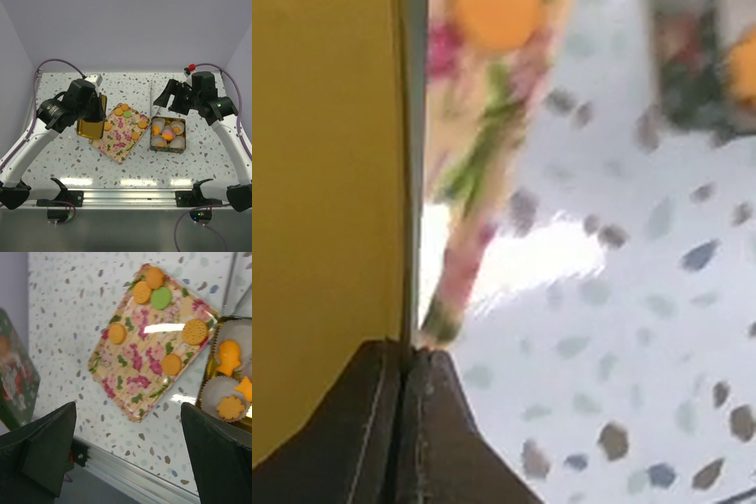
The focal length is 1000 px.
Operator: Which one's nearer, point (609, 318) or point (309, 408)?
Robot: point (309, 408)
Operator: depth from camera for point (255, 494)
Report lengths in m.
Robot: 0.088
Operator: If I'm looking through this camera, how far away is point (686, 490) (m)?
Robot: 0.496
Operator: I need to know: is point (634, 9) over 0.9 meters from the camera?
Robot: No.
